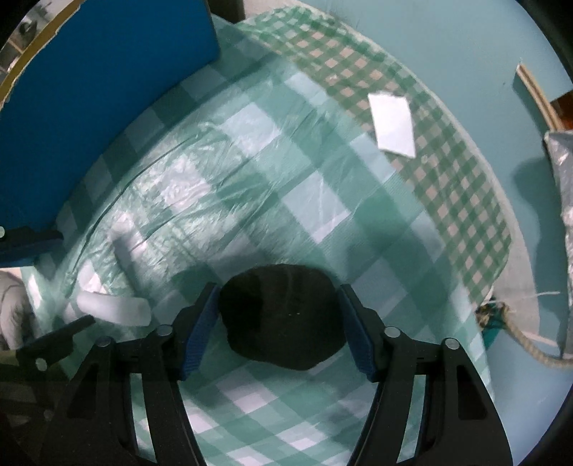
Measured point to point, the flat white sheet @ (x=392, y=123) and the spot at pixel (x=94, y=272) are 0.630 metres apart.
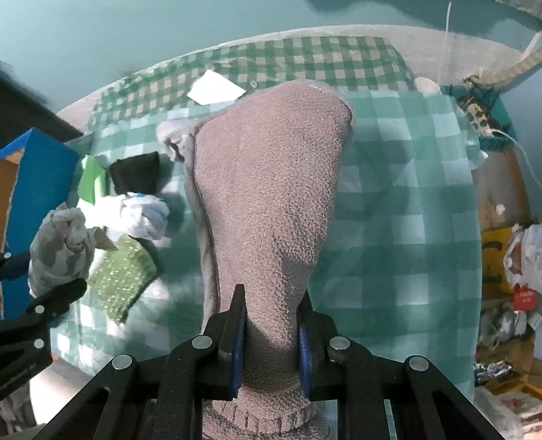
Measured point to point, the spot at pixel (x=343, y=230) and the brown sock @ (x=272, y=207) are 0.160 metres apart.
